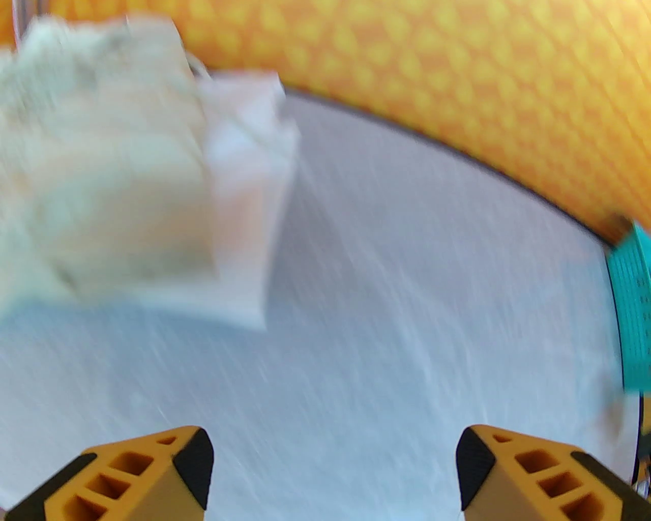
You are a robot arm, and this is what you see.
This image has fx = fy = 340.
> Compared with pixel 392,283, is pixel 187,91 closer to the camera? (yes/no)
yes
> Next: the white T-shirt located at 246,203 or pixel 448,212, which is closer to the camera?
white T-shirt located at 246,203
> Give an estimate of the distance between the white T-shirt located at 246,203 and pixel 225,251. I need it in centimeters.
5
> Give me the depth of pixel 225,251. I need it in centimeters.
25
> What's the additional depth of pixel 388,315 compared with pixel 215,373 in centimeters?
7
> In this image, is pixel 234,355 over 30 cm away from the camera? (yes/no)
no
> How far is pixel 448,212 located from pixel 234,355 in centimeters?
27
